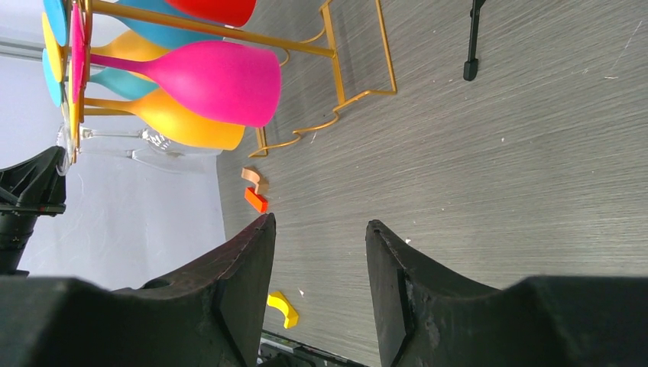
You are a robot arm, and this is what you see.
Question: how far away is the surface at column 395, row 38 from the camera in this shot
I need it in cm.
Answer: 43.1

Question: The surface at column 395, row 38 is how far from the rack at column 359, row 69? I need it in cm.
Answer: 7.0

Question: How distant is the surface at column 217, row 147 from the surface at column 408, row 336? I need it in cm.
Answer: 38.1

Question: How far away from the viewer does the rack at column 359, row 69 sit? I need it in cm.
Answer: 48.2

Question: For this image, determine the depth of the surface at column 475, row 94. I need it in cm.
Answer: 35.7

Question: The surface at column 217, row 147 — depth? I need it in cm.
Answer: 41.1

